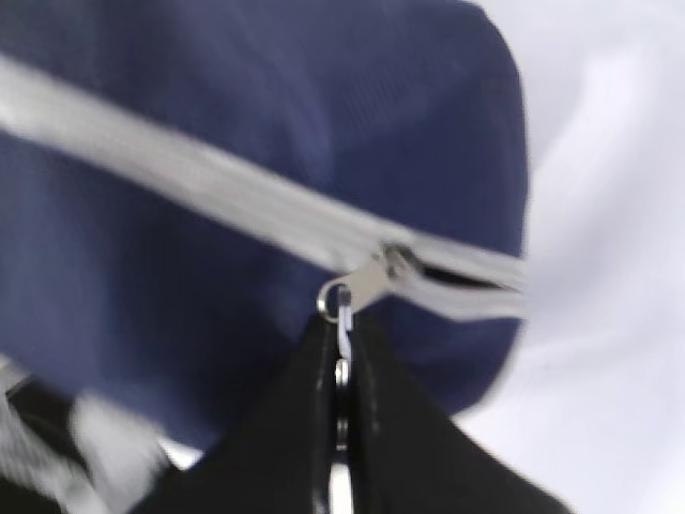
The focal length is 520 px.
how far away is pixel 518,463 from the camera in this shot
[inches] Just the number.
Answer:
12.3
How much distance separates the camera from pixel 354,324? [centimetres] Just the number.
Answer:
11.0
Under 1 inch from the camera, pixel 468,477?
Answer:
No.
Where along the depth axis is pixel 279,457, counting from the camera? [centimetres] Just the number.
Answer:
6.7
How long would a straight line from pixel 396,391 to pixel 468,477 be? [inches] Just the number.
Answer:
0.9
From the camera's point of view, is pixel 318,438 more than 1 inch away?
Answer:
Yes.
